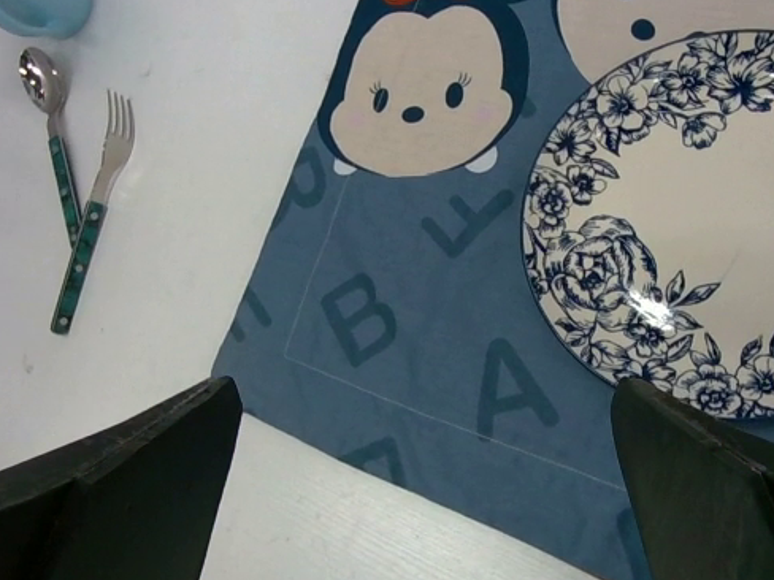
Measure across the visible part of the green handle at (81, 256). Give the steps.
True size ≈ 11.4 cm
Edges: (57, 333), (98, 203)
Size in pixels = √((98 − 57)² + (333 − 203)²) = 136 px
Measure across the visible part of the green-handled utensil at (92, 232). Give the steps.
True size ≈ 20.7 cm
Edges: (69, 329), (125, 98)
Size in pixels = √((125 − 69)² + (329 − 98)²) = 238 px
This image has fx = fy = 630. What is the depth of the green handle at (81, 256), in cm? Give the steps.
Distance from the camera = focal length × true size / size in pixels = 630 × 11.4 / 136 = 52.8 cm
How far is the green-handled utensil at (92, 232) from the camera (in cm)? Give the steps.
Distance from the camera = focal length × true size / size in pixels = 630 × 20.7 / 238 = 54.8 cm
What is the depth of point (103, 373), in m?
0.497
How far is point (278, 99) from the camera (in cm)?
48.3
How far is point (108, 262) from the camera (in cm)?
51.7
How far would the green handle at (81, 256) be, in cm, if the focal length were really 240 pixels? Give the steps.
Distance from the camera = focal length × true size / size in pixels = 240 × 11.4 / 136 = 20.1 cm
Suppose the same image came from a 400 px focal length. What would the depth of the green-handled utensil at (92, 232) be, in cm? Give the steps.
Distance from the camera = focal length × true size / size in pixels = 400 × 20.7 / 238 = 34.8 cm
